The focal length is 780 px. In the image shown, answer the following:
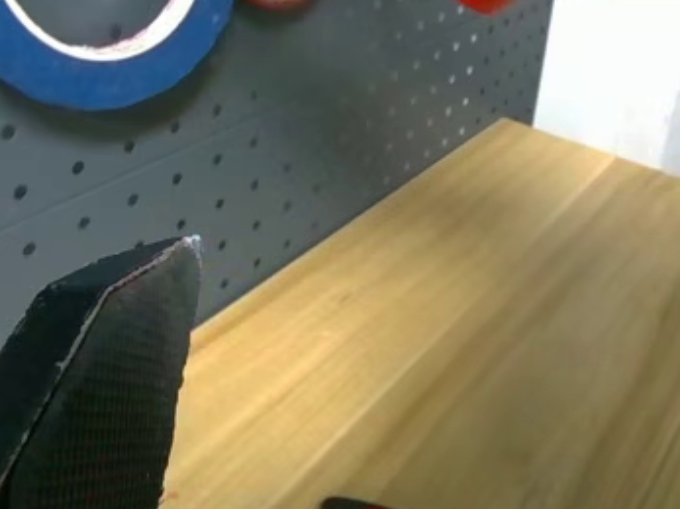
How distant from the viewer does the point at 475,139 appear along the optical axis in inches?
22.92

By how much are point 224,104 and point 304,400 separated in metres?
0.15

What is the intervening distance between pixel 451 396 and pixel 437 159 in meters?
0.27

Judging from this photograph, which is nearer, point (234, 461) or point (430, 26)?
point (234, 461)

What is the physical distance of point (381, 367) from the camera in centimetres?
38.9

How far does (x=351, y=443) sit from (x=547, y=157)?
1.020 ft

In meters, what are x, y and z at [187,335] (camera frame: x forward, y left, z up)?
(0.101, 0.019, -0.010)

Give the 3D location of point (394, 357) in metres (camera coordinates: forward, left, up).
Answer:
(0.396, -0.028, -0.052)

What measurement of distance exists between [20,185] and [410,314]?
209 mm

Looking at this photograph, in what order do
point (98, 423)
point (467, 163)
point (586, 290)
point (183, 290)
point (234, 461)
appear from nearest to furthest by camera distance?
point (98, 423)
point (183, 290)
point (234, 461)
point (586, 290)
point (467, 163)

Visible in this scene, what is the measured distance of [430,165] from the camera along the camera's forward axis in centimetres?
58.9

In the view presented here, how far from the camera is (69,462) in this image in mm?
69

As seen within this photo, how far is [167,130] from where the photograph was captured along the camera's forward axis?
35.4cm

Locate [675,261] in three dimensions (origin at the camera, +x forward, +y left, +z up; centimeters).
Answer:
(47.9, -21.4, -0.5)

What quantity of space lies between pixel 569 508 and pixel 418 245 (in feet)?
0.62

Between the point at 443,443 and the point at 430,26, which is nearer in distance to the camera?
the point at 443,443

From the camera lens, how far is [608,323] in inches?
16.73

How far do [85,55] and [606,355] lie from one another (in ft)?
0.96

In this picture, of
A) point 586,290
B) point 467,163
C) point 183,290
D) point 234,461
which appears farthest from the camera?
point 467,163

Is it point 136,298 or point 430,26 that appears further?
point 430,26

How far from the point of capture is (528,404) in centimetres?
37.5

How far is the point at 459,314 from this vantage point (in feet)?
1.39

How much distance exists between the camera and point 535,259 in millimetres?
470
